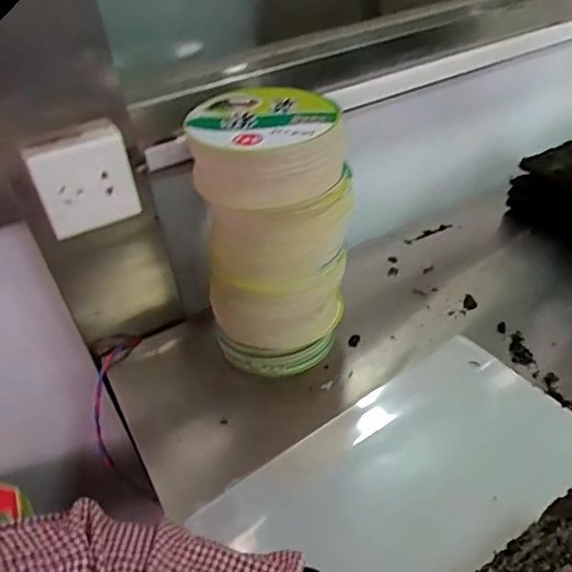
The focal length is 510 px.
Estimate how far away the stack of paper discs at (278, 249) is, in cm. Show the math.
Opposite edges: (257, 87), (298, 374)
True size ≈ 30.2 cm
Size in pixels = sqrt((298 - 257)^2 + (374 - 87)^2) = 290 px
Distance from the camera = focal length * true size / size in pixels = 510 * 30.2 / 290 = 53.1 cm
